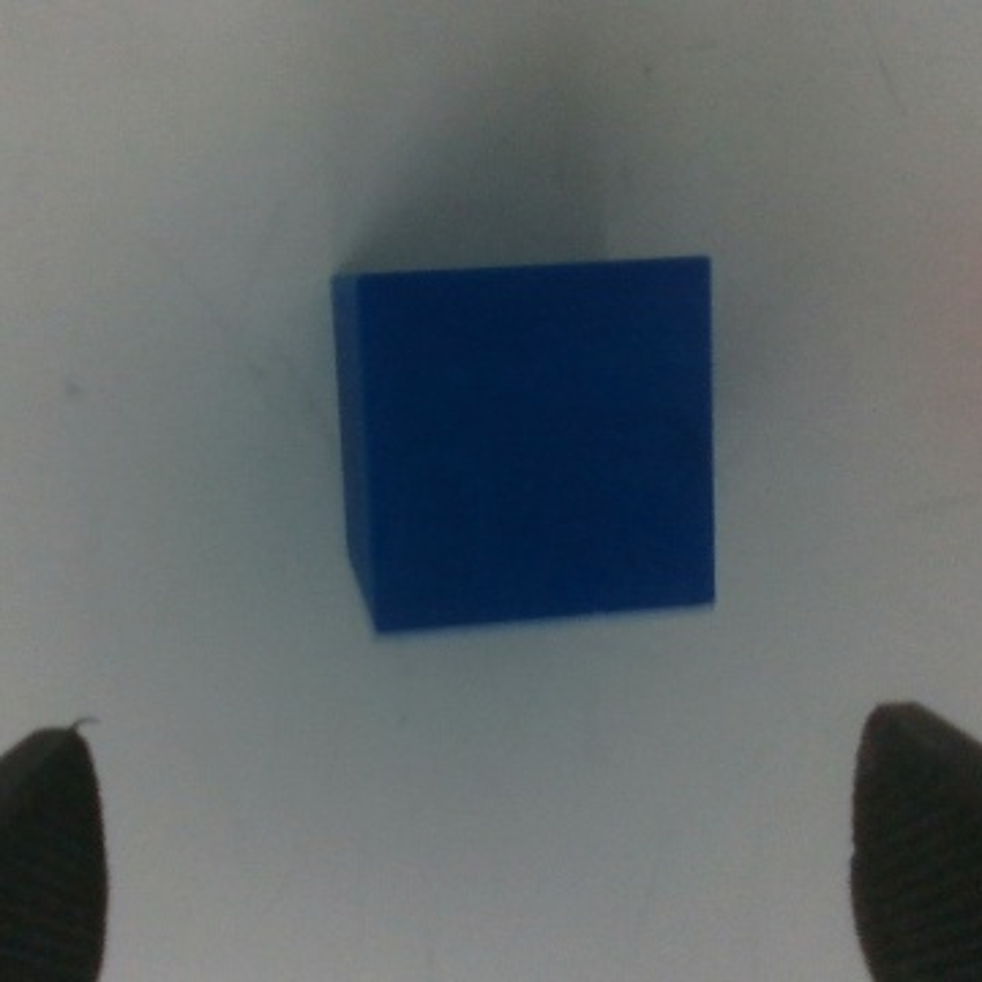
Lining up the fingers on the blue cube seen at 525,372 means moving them 0.8 cm to the right and 2.3 cm up.
